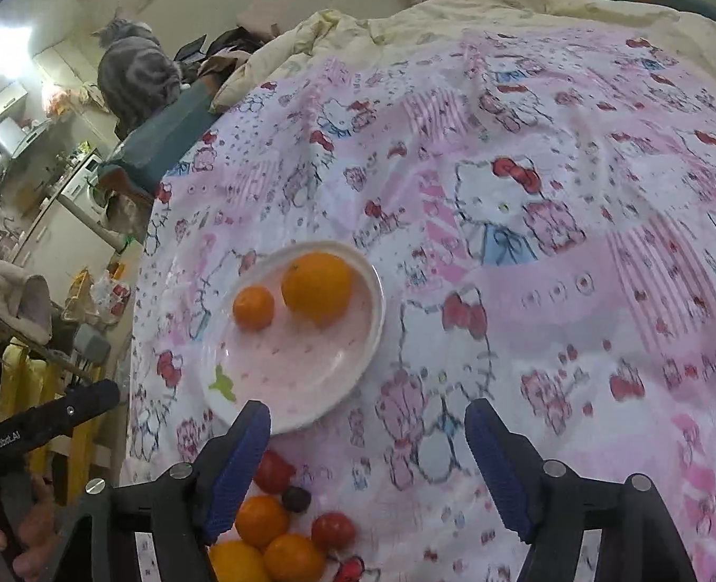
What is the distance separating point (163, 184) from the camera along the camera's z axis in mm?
490

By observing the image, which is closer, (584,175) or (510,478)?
(510,478)

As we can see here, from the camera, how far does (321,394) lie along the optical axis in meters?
0.252

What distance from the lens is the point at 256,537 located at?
182 mm

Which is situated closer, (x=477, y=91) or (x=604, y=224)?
(x=604, y=224)

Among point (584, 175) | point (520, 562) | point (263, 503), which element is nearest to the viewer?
point (520, 562)

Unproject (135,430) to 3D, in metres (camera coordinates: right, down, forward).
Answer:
(-0.271, 0.159, 0.298)

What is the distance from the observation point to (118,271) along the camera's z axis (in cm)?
193.5

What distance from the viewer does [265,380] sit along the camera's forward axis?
288 millimetres

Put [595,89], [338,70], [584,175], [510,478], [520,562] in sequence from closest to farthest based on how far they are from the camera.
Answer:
[510,478], [520,562], [584,175], [595,89], [338,70]

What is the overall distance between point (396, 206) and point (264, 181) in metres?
0.244

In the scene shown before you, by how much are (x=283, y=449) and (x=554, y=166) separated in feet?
1.185

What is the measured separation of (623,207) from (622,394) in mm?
159

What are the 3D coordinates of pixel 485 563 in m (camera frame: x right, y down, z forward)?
(0.073, 0.155, 0.127)

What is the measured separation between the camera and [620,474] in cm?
12.6

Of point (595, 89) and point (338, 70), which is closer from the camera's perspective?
point (595, 89)

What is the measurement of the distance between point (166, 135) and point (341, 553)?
72.8 centimetres

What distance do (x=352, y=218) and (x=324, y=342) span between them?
0.147 metres

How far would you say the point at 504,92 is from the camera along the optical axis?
13.82 inches

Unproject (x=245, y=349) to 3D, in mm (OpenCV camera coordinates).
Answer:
(-117, 59, 318)

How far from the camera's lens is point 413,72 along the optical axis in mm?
505

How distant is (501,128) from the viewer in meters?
0.316

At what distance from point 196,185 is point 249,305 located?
0.323m
